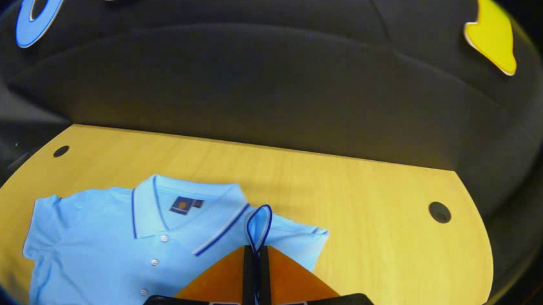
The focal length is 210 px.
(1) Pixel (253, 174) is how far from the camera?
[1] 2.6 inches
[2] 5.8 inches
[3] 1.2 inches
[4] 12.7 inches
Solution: 4
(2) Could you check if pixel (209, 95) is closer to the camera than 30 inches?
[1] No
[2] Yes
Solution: 2
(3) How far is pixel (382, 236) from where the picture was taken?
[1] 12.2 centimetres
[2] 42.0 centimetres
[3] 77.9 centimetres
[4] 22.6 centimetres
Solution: 4
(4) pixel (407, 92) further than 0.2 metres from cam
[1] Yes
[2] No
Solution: 1
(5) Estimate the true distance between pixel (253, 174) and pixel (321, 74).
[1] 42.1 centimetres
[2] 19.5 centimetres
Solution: 2
